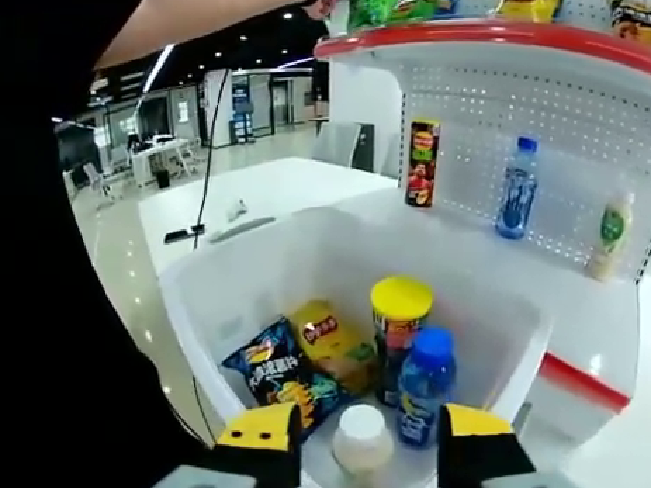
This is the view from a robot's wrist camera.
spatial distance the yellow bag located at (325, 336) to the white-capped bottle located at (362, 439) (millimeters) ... 262
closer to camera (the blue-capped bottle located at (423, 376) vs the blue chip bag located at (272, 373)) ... blue-capped bottle
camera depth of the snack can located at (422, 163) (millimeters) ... 621
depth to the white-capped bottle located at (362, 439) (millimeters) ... 204
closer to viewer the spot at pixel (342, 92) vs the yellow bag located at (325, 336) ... yellow bag located at (325, 336)
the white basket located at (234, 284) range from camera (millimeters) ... 447
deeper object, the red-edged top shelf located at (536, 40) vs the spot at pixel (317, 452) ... spot at pixel (317, 452)
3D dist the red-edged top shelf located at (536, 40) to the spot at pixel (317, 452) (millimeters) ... 590
